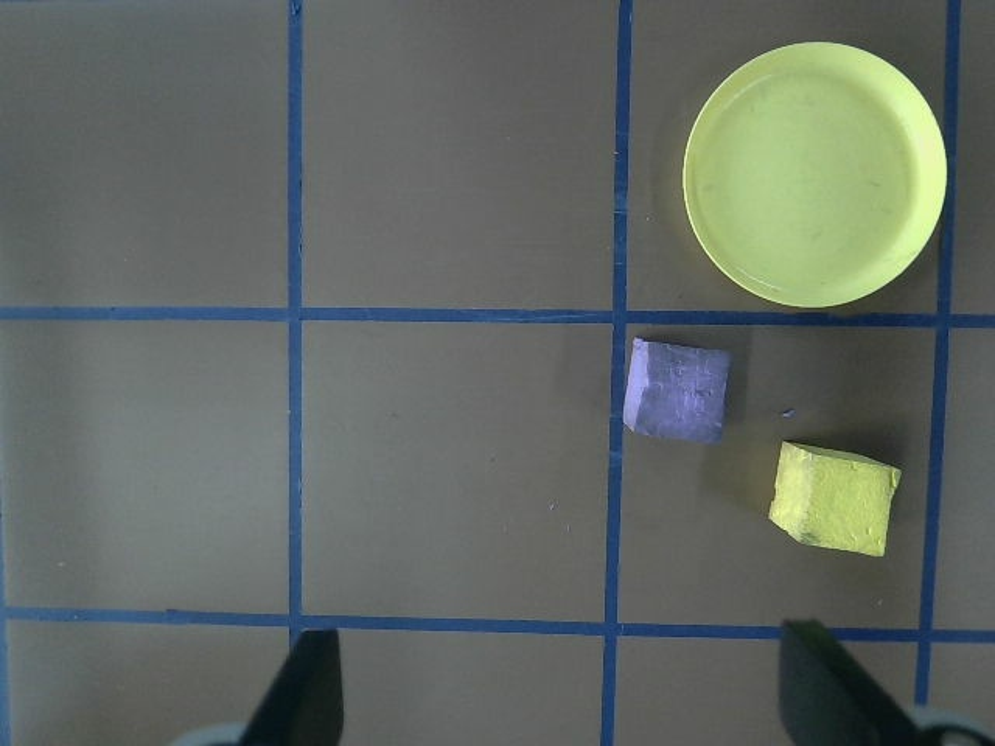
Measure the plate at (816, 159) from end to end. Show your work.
True size ~ 18.3 cm
Opposite edges: (695, 234), (933, 115)
Apparent size = sqrt((933 - 695)**2 + (234 - 115)**2) = 266 px
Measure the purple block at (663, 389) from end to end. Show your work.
True size ~ 6.5 cm
Opposite edges: (627, 385), (724, 398)
Apparent size = sqrt((724 - 627)**2 + (398 - 385)**2) = 98 px
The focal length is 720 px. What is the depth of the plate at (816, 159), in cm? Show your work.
Depth = focal length * true size / apparent size = 720 * 18.3 / 266 = 49.5 cm
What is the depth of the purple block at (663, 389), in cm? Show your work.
Depth = focal length * true size / apparent size = 720 * 6.5 / 98 = 47.8 cm
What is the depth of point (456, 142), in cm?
53.1
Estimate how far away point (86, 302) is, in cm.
55.0
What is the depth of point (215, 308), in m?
0.547
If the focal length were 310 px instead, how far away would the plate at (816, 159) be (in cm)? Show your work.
Depth = focal length * true size / apparent size = 310 * 18.3 / 266 = 21.3 cm
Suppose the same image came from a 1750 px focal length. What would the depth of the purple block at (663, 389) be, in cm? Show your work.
Depth = focal length * true size / apparent size = 1750 * 6.5 / 98 = 116.1 cm
